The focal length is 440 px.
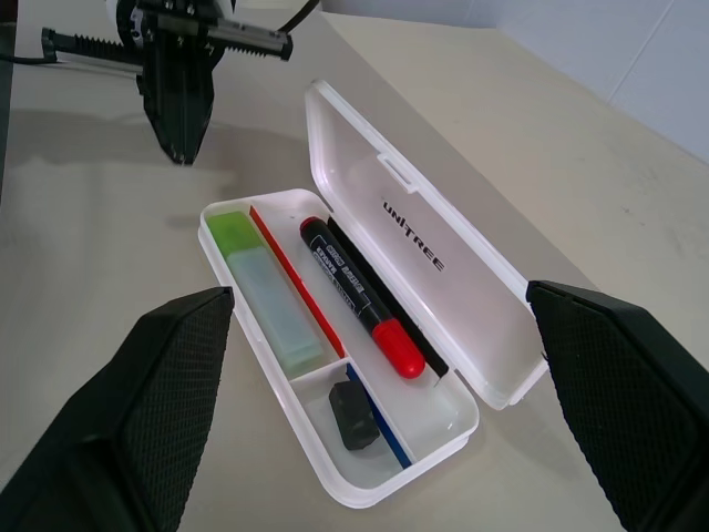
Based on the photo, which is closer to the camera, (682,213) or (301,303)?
(301,303)

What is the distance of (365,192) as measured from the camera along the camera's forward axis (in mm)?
282

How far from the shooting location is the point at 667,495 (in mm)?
60

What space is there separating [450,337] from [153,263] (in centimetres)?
18.3

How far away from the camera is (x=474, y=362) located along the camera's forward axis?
233mm

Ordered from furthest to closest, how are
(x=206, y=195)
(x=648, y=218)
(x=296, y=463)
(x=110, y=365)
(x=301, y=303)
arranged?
(x=648, y=218) → (x=206, y=195) → (x=301, y=303) → (x=296, y=463) → (x=110, y=365)

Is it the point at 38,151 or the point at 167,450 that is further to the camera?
the point at 38,151

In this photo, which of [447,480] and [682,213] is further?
[682,213]

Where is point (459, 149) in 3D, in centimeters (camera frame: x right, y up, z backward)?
(11.3, 12.0, -45.0)

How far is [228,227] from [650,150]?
1.826 ft

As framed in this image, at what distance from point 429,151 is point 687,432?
1.315ft

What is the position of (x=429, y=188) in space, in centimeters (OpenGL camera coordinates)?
(4.2, 4.0, -23.1)

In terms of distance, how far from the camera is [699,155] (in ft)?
1.837

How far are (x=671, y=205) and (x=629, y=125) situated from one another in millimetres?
193

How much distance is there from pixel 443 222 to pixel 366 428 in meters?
0.111

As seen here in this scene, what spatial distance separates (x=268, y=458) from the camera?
211mm

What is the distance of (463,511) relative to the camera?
206mm

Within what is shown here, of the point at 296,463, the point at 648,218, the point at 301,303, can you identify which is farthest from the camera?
the point at 648,218

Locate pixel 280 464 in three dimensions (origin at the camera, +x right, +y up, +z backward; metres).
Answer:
(-0.033, -0.096, -0.209)

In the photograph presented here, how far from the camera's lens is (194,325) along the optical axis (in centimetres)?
8.0

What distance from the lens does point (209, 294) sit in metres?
0.094

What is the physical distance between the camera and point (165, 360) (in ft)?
0.223
